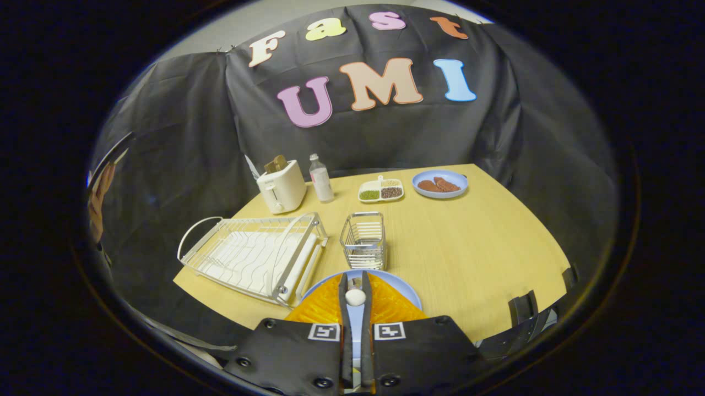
From this vantage point, how far off is the spoon at (355, 297)? In centimetres, please. Answer: In camera coordinates, the spoon at (355, 297) has a depth of 10.6 centimetres.
Which object, the spot at (281, 279) or the spot at (407, 122), has more distance to the camera? Answer: For the spot at (281, 279) versus the spot at (407, 122), the deeper object is the spot at (407, 122).
Seen from the camera, which is farther off, the spot at (485, 299) or the spot at (470, 243)? Answer: When the spot at (485, 299) and the spot at (470, 243) are compared by camera distance, the farther is the spot at (470, 243).
Please determine how far apart the spoon at (355, 297) and the spot at (281, 120) are. In centimetres, please. Answer: The vector from the spoon at (355, 297) to the spot at (281, 120) has a length of 102.5 centimetres.
distance camera the spot at (236, 309)
In centimetres, please. Answer: Relative to the camera, the spot at (236, 309) sits at a depth of 28.3 centimetres.
Tell me the distance from the viewpoint to the spot at (451, 148). In centimetres, please. Answer: Seen from the camera, the spot at (451, 148) lies at a depth of 73.4 centimetres.
I want to know how far the spot at (485, 299) is from the spot at (451, 148). In centimetres, please. Answer: The Euclidean distance from the spot at (485, 299) to the spot at (451, 148) measures 75.9 centimetres.
Camera distance of the spot at (281, 120)? In centimetres, please. Answer: From the lens, the spot at (281, 120) is about 82.8 centimetres away.
